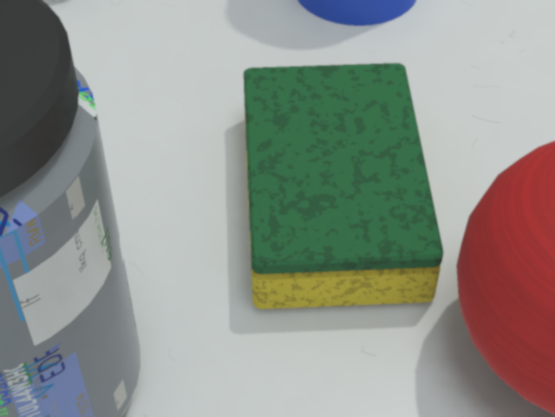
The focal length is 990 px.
The segment joining the surface at (x=352, y=74) and the sponge @ (x=337, y=188) has a length of 53 millimetres.
The segment joining the surface at (x=446, y=285) and the surface at (x=494, y=113) has a length of 83 millimetres.
The segment joining the surface at (x=164, y=314) and the surface at (x=148, y=321) has a length of 5 millimetres.
The segment joining the surface at (x=335, y=109) and the surface at (x=546, y=182) has a length of 97 millimetres.
